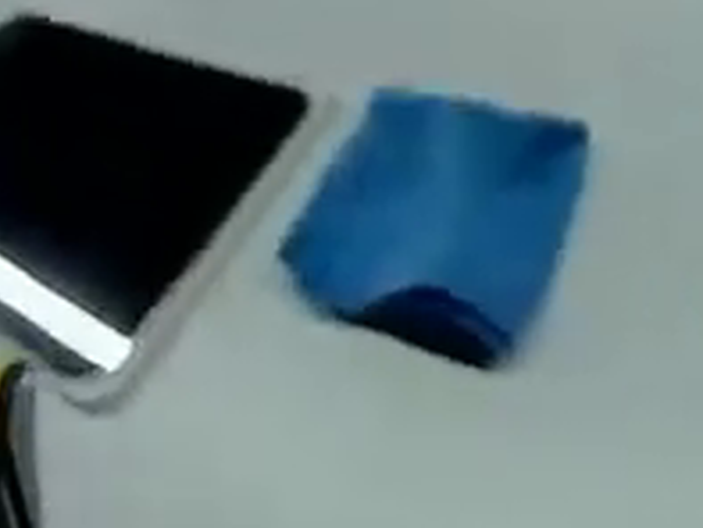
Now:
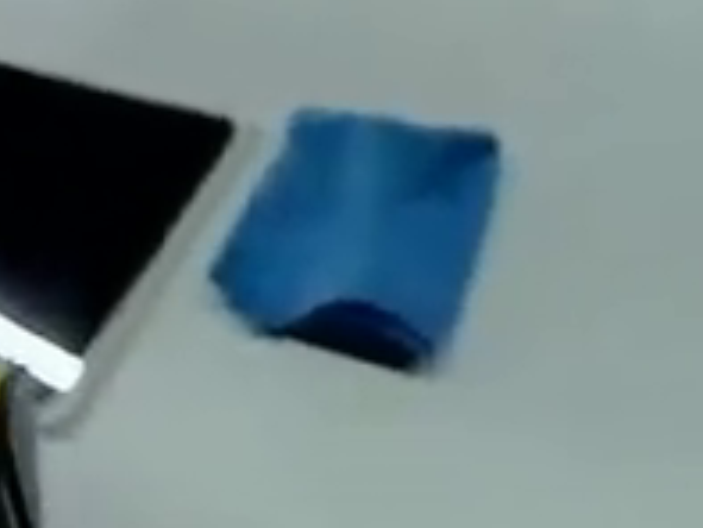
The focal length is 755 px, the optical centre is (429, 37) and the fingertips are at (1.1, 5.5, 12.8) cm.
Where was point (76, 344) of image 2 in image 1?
[127, 320]
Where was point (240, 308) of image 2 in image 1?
[309, 289]
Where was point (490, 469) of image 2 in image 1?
[564, 472]
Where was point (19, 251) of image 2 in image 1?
[71, 220]
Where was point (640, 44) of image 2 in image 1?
out of view
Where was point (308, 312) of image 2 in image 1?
[380, 297]
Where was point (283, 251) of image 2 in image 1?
[359, 232]
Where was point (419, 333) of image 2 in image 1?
[496, 326]
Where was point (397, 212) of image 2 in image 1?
[486, 198]
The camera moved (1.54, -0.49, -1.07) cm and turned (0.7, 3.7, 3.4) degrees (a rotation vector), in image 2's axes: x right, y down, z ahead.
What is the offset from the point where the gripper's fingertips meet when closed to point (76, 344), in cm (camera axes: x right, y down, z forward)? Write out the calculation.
Match in image 1: (127, 320)
Lens distortion: too large to triangulate
Depth by eye ≈ 23.8 cm
Right of the camera ≈ -12.9 cm
Down from the camera ≈ 11.2 cm
From the fingertips = (right, down, depth) − fingertips = (-12.9, 11.2, 23.8) − (1.1, 5.5, 12.8) = (-14.0, 5.7, 11.0) cm
Would closing now pinch that exact spot? no
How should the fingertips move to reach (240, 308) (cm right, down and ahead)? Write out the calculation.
Match in image 1: (309, 289)
Lens distortion: too large to triangulate
Depth by eye ≈ 24.7 cm
Right of the camera ≈ -6.6 cm
Down from the camera ≈ 9.5 cm
From the fingertips = (right, down, depth) − fingertips = (-6.6, 9.5, 24.7) − (1.1, 5.5, 12.8) = (-7.7, 4.0, 11.9) cm
Would closing now pinch that exact spot? no
